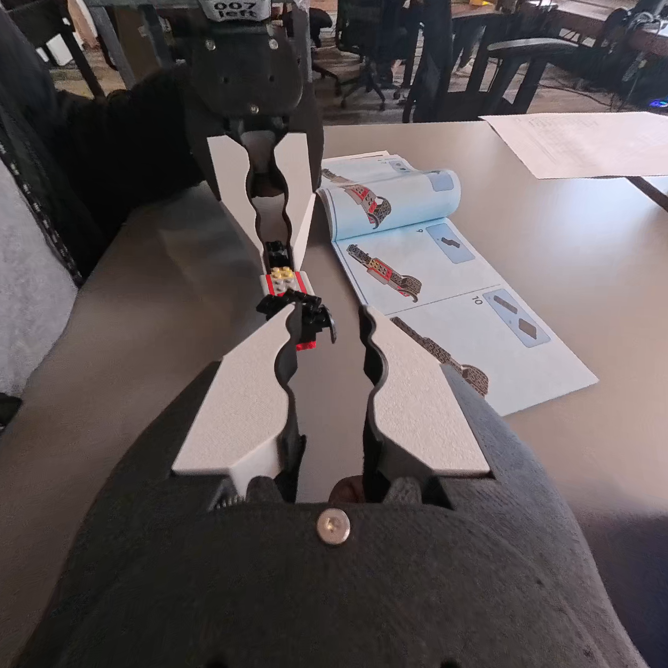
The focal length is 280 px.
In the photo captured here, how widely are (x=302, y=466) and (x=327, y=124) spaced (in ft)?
9.760

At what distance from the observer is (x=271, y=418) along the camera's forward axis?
0.075m

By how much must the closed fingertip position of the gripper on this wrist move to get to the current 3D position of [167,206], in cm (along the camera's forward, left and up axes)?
(16.4, 18.7, 12.9)

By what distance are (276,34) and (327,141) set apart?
24.1cm

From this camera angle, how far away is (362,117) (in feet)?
8.353

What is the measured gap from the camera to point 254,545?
1.89 inches

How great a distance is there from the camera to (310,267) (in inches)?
10.11

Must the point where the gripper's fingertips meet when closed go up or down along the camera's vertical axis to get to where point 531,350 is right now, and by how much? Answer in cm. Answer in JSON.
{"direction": "down", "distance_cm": 2.6}

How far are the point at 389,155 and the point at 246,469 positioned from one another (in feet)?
1.402

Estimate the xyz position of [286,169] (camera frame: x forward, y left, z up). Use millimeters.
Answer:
(203, 35, 119)

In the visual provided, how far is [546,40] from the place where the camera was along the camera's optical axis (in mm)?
803

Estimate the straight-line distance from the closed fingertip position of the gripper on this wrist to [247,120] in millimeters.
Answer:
153

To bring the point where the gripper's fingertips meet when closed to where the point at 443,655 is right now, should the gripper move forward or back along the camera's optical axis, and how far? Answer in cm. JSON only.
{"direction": "back", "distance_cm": 11.5}

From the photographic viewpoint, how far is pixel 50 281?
0.699ft

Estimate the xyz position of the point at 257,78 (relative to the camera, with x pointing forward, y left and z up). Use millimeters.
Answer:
(187, 51, 171)

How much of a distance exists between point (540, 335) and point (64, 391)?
0.339m

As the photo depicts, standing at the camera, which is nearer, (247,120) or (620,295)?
(247,120)

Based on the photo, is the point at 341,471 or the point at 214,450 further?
the point at 341,471

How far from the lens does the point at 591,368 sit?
0.636 ft

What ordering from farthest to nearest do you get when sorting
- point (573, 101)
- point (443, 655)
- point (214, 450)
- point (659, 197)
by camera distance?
point (573, 101), point (659, 197), point (214, 450), point (443, 655)

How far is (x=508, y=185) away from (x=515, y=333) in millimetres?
224

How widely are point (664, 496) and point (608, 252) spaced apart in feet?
0.700

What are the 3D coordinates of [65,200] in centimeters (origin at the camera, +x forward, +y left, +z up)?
(24.2, 23.2, 11.5)

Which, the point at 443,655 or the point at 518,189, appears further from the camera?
the point at 518,189

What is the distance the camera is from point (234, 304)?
0.233m

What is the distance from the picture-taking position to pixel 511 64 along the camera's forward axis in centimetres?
83.3

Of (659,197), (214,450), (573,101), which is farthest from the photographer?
(573,101)
